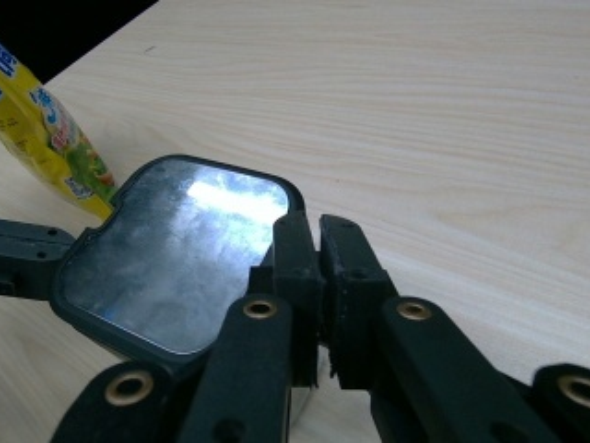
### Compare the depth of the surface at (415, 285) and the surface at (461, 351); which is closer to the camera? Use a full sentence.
Of the surface at (415, 285) and the surface at (461, 351), nearest the camera position is the surface at (461, 351).

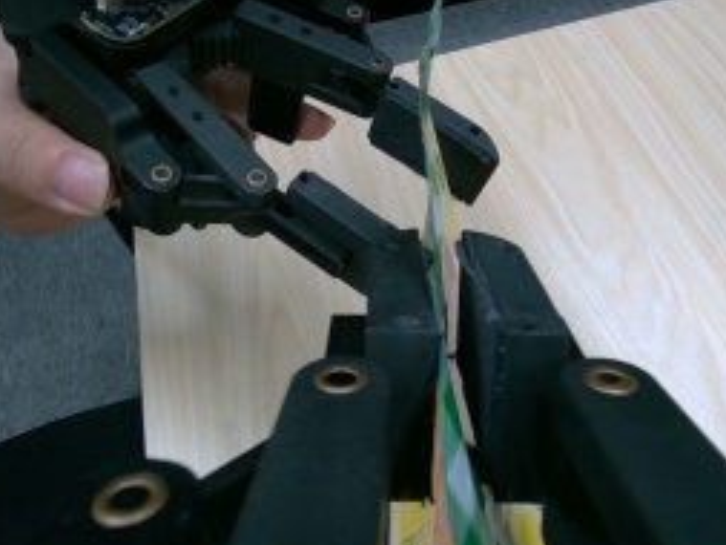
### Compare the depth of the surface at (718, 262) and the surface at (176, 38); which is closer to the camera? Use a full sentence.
Of the surface at (718, 262) and the surface at (176, 38), nearest the camera position is the surface at (176, 38).

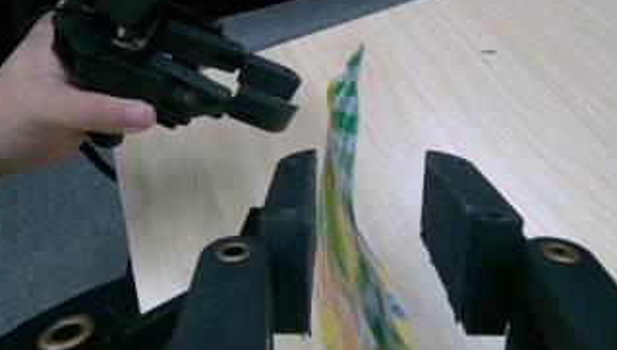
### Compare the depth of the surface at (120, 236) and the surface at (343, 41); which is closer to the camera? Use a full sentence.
Of the surface at (120, 236) and the surface at (343, 41), nearest the camera position is the surface at (343, 41).

